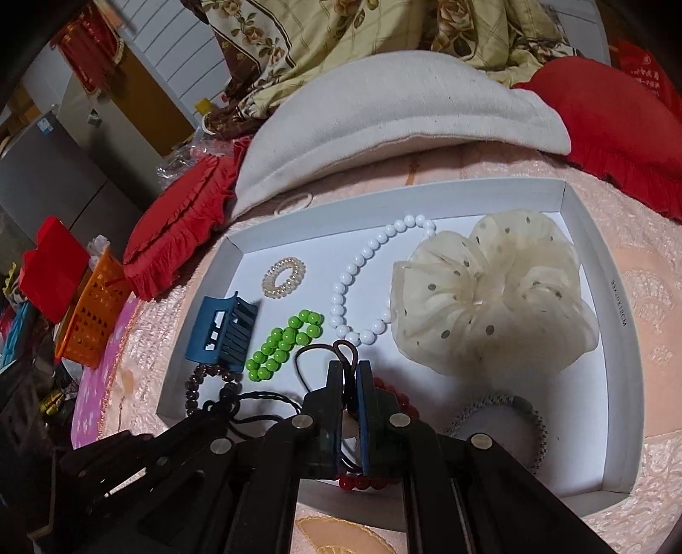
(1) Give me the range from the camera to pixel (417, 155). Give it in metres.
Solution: Approx. 0.26 metres
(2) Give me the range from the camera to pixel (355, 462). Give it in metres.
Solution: Approx. 0.13 metres
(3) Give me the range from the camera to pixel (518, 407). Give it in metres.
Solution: Approx. 0.11 metres
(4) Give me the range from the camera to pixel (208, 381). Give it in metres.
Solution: Approx. 0.21 metres
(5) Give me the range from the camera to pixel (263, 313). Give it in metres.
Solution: Approx. 0.23 metres
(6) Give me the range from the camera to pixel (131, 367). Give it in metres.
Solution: Approx. 0.31 metres
